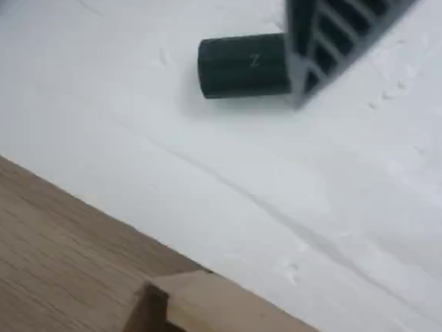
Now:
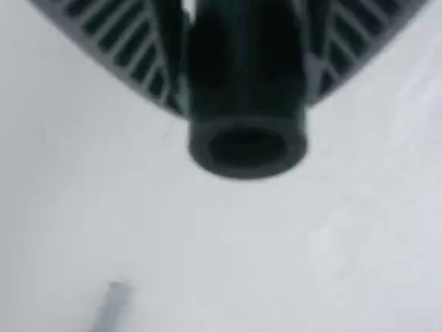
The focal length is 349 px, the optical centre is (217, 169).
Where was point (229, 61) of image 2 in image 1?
moved
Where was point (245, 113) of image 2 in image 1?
moved
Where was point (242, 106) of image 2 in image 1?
moved
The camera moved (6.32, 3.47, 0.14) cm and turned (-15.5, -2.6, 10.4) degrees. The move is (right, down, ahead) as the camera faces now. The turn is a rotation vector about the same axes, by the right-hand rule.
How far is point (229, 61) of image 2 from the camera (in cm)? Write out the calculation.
In image 1: it moved, so can't triangulate
Depth ≈ 6.8 cm
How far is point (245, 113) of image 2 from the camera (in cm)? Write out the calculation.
In image 1: it moved, so can't triangulate
Depth ≈ 6.4 cm
